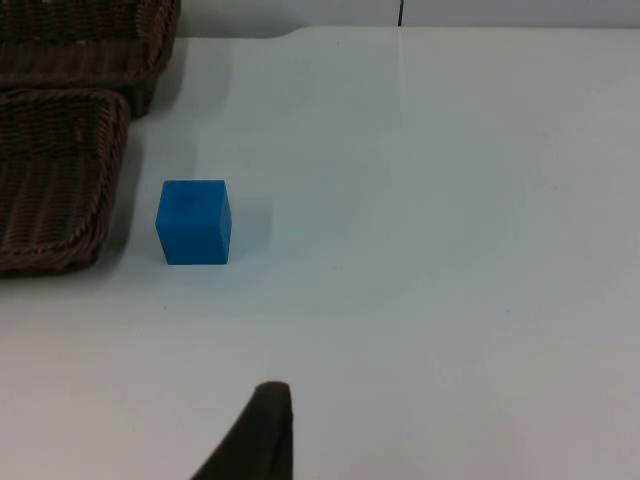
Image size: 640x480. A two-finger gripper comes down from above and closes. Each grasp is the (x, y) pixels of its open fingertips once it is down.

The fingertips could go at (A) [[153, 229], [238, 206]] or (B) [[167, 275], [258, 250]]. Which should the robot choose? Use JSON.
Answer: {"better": "A", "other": "slips"}

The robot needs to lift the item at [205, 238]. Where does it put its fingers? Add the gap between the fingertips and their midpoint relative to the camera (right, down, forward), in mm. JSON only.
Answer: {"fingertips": [[151, 236], [240, 209]], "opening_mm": 75, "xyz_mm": [-100, -28, 502]}

